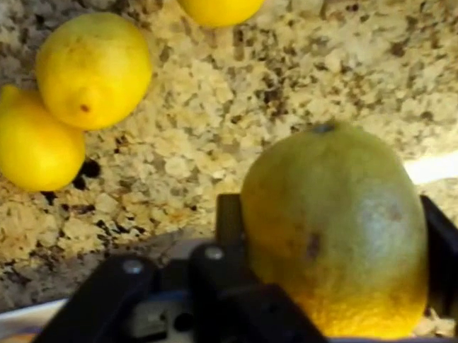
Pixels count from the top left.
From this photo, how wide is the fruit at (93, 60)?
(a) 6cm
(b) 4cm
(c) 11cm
a
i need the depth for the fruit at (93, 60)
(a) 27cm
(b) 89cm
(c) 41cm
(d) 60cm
a
